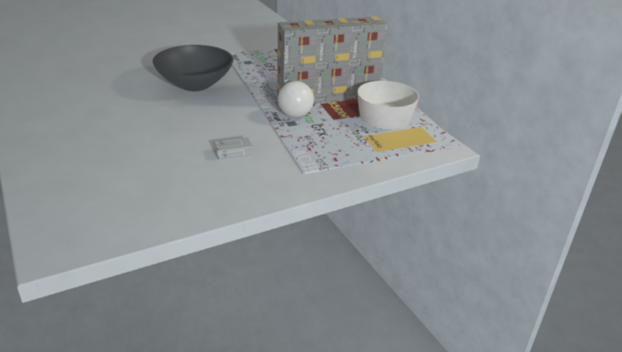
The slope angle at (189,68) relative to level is 42°.
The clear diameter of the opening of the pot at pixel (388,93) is 4.0 inches.
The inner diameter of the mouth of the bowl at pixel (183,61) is 5.5 inches.
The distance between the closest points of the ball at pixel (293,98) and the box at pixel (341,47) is 0.2 inches.
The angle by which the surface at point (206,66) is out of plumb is 47°.
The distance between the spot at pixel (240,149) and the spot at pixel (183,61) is 12.8 inches.
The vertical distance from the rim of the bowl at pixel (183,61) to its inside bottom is 2.0 inches.
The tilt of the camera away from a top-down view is 56°.
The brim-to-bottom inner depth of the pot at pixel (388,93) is 1.6 inches.
